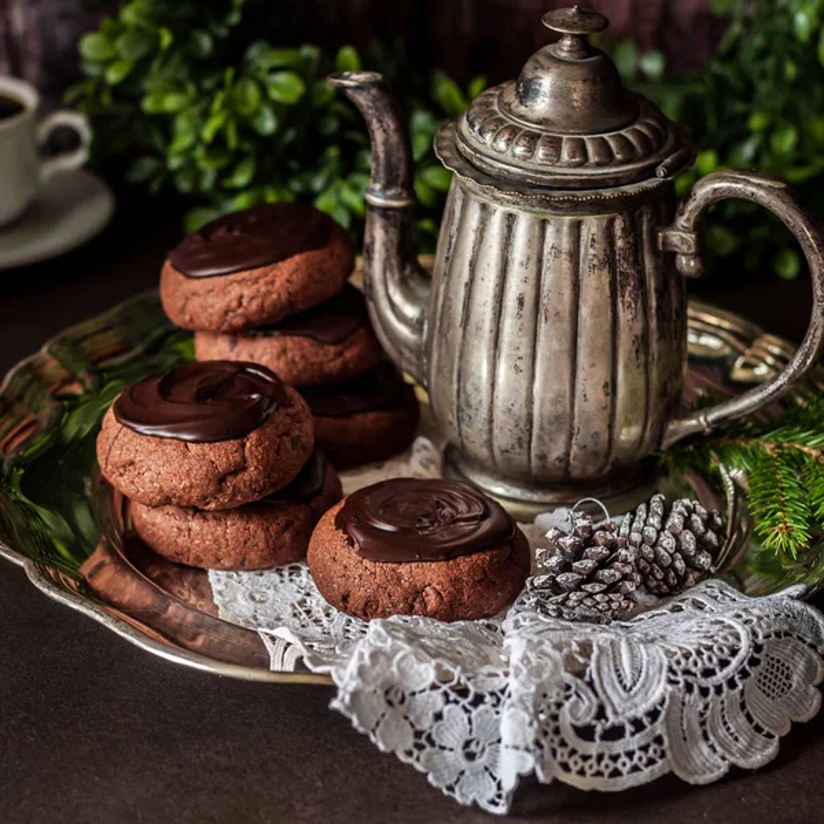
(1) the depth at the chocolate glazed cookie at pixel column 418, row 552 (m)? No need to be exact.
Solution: Its depth is about 0.57 m.
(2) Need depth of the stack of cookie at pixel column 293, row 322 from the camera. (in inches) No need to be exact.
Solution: Roughly 26 in from the viewpoint.
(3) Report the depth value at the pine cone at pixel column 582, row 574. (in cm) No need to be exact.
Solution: About 58 cm from the camera.
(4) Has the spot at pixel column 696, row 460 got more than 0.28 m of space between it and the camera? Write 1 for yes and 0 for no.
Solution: 1
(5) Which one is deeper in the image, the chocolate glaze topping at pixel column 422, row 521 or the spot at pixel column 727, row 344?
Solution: The spot at pixel column 727, row 344 sits farther back.
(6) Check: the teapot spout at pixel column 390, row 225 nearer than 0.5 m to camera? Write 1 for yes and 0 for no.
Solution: 0
